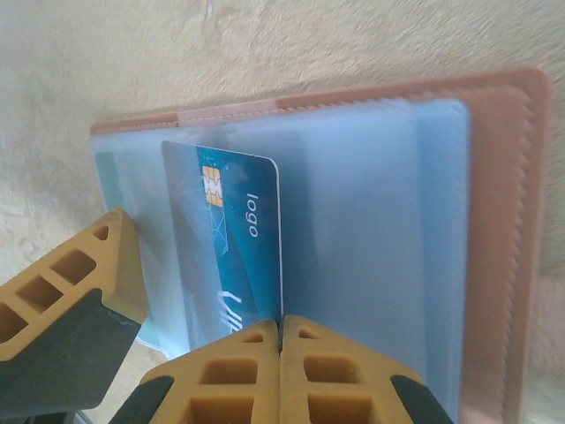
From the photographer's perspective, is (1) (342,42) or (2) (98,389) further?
(2) (98,389)

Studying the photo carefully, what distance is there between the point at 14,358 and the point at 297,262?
0.08 metres

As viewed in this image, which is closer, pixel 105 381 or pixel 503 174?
pixel 503 174

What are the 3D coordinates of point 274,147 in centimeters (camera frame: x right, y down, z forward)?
(-0.2, -1.7, 9.8)

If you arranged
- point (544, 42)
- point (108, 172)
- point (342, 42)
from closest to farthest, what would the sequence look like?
point (544, 42) < point (342, 42) < point (108, 172)

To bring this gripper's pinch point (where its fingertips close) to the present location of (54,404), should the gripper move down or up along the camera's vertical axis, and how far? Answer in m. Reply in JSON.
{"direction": "down", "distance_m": 0.023}

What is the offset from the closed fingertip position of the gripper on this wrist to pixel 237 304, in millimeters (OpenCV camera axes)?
(-15, -3, 21)

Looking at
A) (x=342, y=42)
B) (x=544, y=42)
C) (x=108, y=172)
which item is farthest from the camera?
(x=108, y=172)

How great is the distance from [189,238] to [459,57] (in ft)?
0.33

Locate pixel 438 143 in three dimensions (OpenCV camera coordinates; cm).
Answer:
(3.4, -1.4, 7.4)

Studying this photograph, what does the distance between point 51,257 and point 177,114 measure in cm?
6.1

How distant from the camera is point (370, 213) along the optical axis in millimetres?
87

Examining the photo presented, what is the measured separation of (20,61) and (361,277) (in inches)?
7.88

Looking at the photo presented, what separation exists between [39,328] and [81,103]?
0.10 meters

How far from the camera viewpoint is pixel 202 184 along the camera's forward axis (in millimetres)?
117

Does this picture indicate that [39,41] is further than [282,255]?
Yes

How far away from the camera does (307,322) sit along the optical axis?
88 millimetres

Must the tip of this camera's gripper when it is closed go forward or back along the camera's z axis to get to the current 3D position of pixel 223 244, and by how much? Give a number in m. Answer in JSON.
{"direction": "forward", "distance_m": 0.019}

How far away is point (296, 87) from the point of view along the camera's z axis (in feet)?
0.30

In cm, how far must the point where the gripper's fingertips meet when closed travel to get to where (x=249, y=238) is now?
2.9

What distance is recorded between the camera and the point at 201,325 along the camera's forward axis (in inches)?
5.39

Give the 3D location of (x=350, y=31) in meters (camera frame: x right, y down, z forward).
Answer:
(0.016, -0.041, 0.080)

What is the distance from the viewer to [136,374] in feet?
0.66

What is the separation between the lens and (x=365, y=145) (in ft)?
0.27

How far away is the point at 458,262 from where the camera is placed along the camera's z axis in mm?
78

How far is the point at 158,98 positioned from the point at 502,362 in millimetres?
129

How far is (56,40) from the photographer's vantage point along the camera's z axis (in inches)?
6.03
